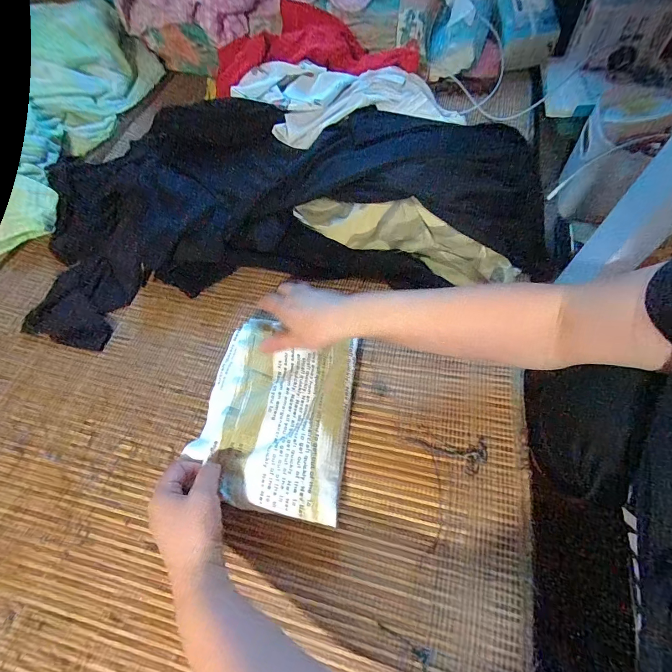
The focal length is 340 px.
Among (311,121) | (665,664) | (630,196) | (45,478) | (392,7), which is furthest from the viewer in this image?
(392,7)

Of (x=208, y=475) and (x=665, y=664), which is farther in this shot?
(x=208, y=475)

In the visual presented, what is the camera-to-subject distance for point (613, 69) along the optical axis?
1.822 feet

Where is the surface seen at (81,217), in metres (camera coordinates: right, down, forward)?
(-0.407, -0.190, 0.546)

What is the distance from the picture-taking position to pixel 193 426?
406 millimetres

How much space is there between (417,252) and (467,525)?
32.7 centimetres

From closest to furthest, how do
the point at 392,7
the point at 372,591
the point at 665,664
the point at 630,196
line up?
the point at 665,664
the point at 630,196
the point at 372,591
the point at 392,7

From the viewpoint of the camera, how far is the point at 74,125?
619 millimetres

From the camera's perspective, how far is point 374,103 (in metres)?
0.504

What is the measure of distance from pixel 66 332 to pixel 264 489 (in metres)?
0.363

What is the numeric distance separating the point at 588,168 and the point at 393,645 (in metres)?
0.598

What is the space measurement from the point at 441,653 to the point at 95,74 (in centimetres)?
103.2

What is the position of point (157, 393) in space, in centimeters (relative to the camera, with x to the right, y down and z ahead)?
(-22.3, 7.2, 42.8)

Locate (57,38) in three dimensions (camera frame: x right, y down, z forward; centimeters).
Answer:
(-51.3, -54.8, 63.0)

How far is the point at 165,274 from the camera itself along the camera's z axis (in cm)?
50.8

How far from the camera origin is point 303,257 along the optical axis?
495mm

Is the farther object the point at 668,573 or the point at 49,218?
the point at 49,218

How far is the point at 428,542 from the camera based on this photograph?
1.086 feet

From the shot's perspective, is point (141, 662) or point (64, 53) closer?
point (141, 662)

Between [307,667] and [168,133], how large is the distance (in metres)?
0.685

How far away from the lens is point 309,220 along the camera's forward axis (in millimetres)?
484

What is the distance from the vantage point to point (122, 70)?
2.299 feet

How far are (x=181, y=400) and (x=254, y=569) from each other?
20.7 cm
